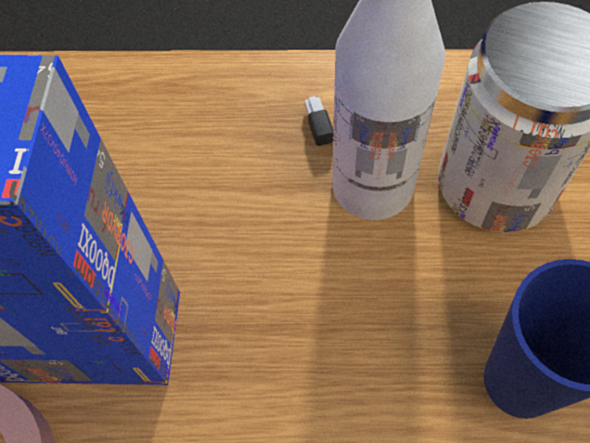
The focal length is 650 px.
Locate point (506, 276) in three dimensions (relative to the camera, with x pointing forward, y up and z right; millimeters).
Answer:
(437, -37, 144)

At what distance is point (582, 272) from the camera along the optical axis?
0.325 meters

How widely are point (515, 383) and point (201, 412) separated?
18.8cm

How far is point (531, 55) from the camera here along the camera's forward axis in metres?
0.349

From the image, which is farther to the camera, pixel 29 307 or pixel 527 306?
pixel 527 306

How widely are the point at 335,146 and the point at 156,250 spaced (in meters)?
0.131

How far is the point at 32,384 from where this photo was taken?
16.37 inches

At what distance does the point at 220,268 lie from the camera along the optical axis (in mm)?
448

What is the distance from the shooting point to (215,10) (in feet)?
5.299

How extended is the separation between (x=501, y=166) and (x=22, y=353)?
290 mm

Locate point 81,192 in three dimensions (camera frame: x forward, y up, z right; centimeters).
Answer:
(26.3, 1.1, -8.5)

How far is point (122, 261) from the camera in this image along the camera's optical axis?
317 mm

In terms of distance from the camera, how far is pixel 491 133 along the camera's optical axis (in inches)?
14.43

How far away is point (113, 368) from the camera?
0.379m

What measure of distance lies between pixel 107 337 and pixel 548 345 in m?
0.258
